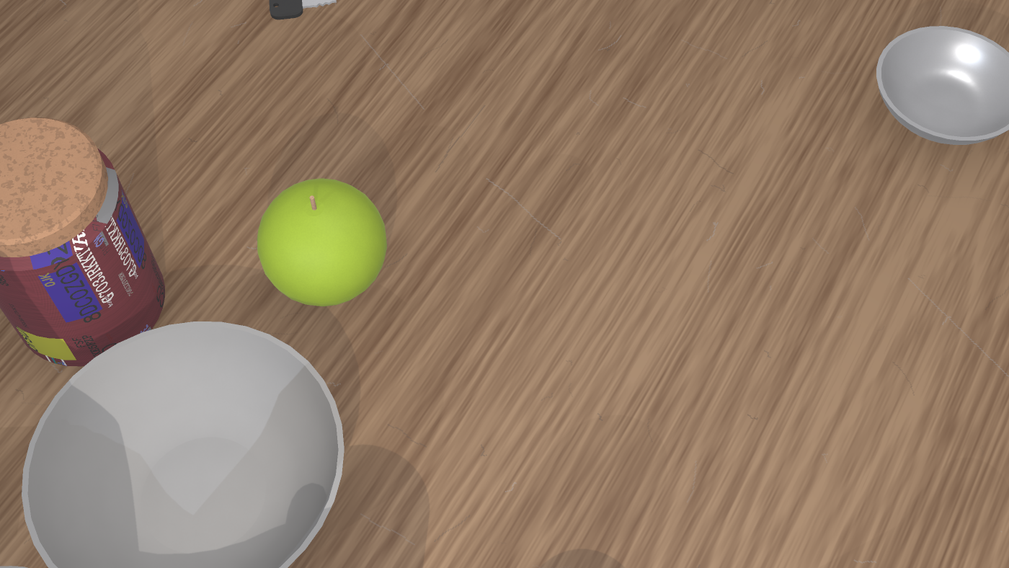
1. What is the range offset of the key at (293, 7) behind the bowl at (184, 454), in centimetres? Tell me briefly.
Close to 17.7 centimetres.
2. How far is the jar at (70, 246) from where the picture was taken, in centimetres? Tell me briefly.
Maybe 61.2 centimetres.
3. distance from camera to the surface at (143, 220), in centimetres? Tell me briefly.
Looks like 75.5 centimetres.
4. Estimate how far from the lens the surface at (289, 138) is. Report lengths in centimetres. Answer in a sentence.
That's 78.8 centimetres.
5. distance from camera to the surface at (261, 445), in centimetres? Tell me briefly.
66.9 centimetres or so.
